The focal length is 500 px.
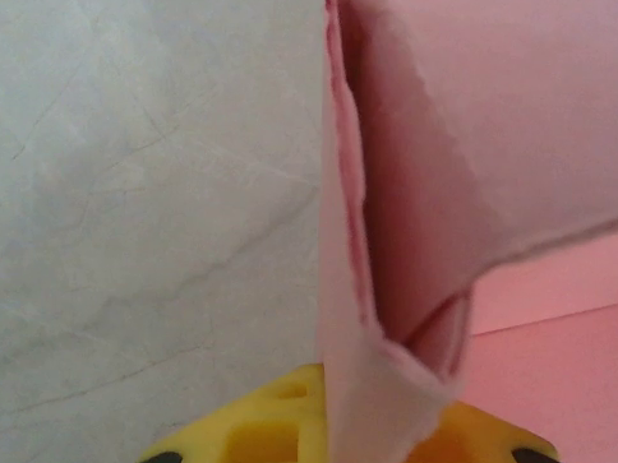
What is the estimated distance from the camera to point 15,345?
12.0 centimetres

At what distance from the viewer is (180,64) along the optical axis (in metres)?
0.144

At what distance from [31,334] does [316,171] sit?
0.267 feet

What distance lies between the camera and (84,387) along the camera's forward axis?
121mm

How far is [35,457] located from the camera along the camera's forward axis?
116mm

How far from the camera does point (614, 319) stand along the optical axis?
0.144 meters

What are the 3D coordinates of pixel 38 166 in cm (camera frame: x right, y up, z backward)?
(-6.9, 1.7, -13.1)

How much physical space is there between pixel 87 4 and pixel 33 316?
8.8cm

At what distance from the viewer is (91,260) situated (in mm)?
127

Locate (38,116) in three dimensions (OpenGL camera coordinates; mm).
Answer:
(-70, 30, -133)

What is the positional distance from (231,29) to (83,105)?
0.157 ft

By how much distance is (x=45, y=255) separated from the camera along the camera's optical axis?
4.95 inches

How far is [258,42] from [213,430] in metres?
0.116

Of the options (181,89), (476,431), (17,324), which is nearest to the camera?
(476,431)

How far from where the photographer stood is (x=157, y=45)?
144mm

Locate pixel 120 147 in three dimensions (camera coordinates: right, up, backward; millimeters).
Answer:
(-50, 23, -135)

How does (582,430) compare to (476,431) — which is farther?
(582,430)

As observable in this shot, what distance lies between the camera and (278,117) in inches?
5.74

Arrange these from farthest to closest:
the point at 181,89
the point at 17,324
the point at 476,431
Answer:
the point at 181,89 → the point at 17,324 → the point at 476,431

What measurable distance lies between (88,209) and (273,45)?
0.234 feet

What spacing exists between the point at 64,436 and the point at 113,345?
0.022m

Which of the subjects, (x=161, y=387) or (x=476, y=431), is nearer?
(x=476, y=431)

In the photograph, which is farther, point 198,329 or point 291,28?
point 291,28
